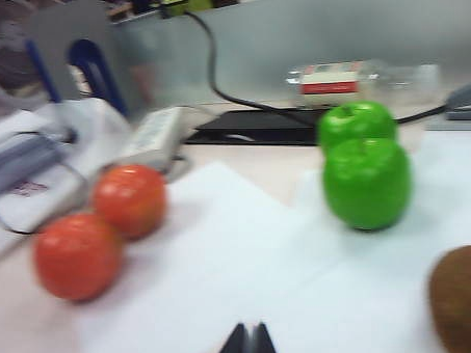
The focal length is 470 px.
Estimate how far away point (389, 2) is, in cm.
61.5
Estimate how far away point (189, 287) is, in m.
0.410
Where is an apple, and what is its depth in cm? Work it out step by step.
Pixel: (367, 185)
Edge pixels: (365, 140), (369, 230)
Size in the image = sqrt((369 - 365)^2 + (230 - 140)^2) = 90 px
Physical size: about 7.7 cm
Depth = focal length * physical size / size in the image = 470 * 7.7 / 90 = 40.2 cm
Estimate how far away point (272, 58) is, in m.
0.764
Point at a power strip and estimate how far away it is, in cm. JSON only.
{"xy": [155, 140], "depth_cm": 65.4}
